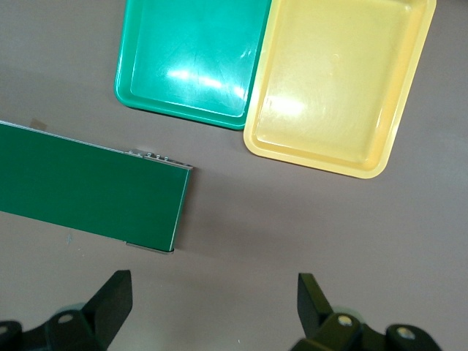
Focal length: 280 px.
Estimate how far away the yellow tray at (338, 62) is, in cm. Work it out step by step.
Actual size ≈ 26.5 cm
Edges: (259, 59), (408, 91)
Size in pixels = √((408 - 259)² + (91 - 59)²) = 152 px
Distance = focal length · actual size / size in pixels = 280 · 26.5 / 152 = 48.8 cm
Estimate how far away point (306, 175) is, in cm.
53.9
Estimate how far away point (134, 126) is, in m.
0.527
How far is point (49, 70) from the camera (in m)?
0.512
